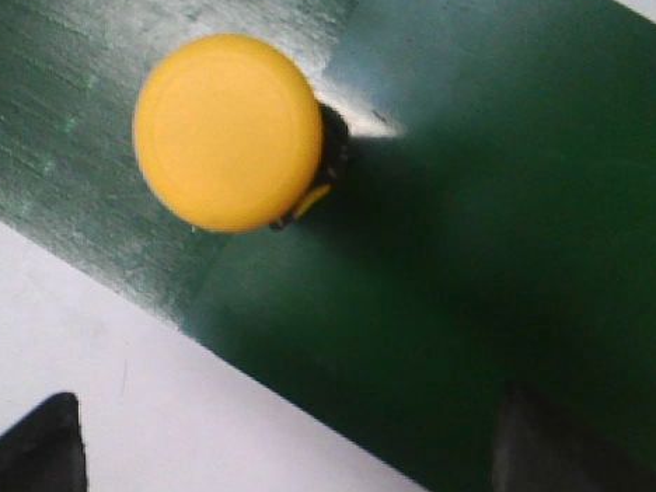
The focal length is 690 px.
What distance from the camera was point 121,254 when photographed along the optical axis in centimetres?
21.3

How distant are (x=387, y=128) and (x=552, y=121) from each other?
1.81 inches

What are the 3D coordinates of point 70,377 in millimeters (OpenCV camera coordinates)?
(-111, 57, 294)

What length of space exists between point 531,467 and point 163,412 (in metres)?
0.219

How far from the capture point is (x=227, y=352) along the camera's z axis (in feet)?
0.704

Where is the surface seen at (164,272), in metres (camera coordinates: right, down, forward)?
(-0.051, 0.008, 0.213)

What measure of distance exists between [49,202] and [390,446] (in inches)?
5.13

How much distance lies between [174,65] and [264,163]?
22mm

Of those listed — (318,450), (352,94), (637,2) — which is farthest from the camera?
(318,450)

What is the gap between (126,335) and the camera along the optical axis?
11.42 inches

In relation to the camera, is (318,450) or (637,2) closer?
(637,2)

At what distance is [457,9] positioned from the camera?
198 millimetres

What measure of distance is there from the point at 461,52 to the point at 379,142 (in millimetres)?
34

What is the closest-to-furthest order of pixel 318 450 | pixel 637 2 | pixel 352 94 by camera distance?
pixel 352 94, pixel 637 2, pixel 318 450

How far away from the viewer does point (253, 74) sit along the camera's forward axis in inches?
4.26

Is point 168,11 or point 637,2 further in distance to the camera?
point 637,2

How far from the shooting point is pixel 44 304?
29.1 centimetres

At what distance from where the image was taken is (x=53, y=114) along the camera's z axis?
210mm

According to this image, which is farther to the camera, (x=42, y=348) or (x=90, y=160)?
(x=42, y=348)

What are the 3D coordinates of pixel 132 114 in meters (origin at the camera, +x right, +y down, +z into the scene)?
(-0.059, -0.040, 0.206)

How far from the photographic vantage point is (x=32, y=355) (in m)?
0.294

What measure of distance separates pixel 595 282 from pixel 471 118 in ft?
0.194

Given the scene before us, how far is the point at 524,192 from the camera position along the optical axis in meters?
0.203
